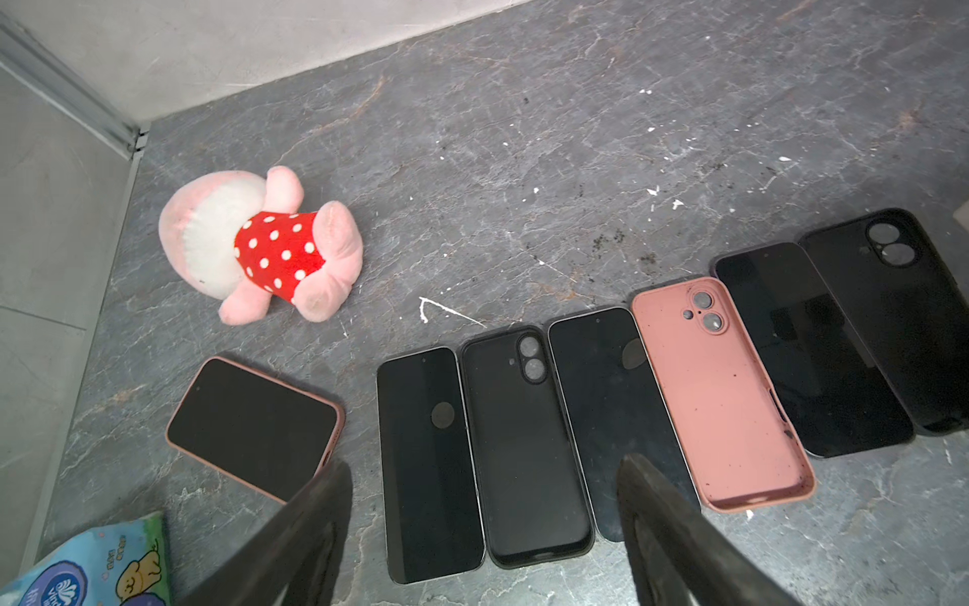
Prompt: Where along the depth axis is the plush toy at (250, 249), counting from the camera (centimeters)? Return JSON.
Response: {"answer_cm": 28.6}

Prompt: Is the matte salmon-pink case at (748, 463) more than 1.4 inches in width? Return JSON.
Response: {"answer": true}

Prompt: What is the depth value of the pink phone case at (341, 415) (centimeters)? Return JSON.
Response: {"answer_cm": 28.2}

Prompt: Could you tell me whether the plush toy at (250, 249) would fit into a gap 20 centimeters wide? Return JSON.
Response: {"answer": true}

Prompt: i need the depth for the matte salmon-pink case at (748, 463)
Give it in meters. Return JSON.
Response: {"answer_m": 0.234}

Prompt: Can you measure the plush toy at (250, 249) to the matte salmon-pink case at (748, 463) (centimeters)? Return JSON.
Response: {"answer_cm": 41.0}

